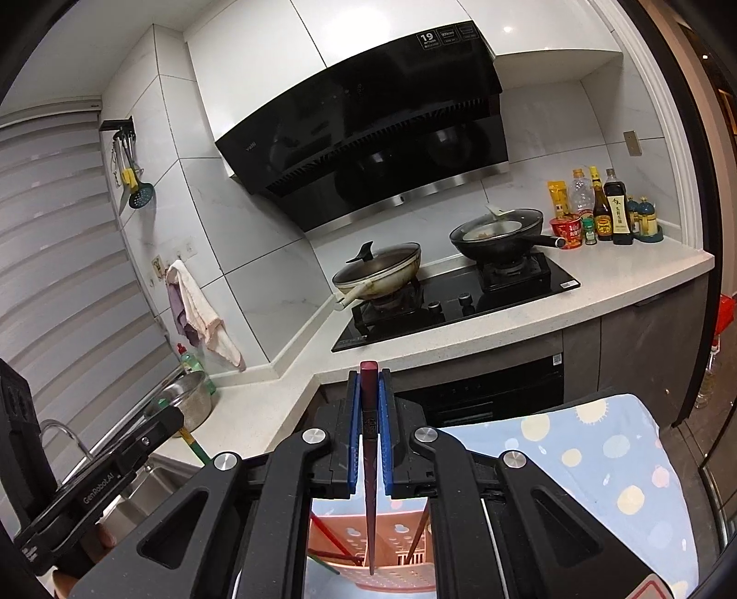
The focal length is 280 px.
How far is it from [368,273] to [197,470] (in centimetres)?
74.0

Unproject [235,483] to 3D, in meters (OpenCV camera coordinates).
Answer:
(-0.035, 0.045, 0.058)

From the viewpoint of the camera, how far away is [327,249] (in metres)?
1.267

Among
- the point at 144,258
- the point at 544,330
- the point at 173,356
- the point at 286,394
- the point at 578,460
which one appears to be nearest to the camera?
the point at 578,460

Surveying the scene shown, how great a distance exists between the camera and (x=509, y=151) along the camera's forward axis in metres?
0.913

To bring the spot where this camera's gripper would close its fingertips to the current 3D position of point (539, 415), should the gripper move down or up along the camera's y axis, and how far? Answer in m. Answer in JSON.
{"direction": "down", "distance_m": 0.145}

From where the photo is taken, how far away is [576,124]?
76.6 centimetres

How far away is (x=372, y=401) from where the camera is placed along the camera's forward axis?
11.3cm

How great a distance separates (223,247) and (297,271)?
0.386 metres

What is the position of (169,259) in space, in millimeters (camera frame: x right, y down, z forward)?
(-673, -170, 774)

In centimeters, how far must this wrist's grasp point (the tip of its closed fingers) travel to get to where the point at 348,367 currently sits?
63.8

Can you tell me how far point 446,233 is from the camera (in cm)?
111.7

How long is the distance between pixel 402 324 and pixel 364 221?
54.1 centimetres

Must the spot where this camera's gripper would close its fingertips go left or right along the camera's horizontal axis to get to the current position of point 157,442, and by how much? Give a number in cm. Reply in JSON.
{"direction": "left", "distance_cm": 13.9}

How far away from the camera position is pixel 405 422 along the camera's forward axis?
87 mm

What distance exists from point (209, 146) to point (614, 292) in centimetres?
128.7

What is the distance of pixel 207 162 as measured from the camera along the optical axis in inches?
29.09

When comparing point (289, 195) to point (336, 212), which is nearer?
point (289, 195)

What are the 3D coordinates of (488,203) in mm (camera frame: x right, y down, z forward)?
(477, -429, 1025)

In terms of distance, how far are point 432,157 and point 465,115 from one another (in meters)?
0.206

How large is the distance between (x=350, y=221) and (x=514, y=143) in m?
0.763

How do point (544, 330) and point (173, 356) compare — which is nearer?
point (544, 330)

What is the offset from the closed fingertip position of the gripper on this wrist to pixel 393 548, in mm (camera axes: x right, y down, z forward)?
(28, 257, 130)

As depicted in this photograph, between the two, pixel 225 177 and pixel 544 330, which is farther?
pixel 225 177

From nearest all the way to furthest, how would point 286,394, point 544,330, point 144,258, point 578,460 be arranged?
point 578,460
point 544,330
point 286,394
point 144,258

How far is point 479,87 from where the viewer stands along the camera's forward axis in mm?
585

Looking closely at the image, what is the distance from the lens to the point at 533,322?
1.924 feet
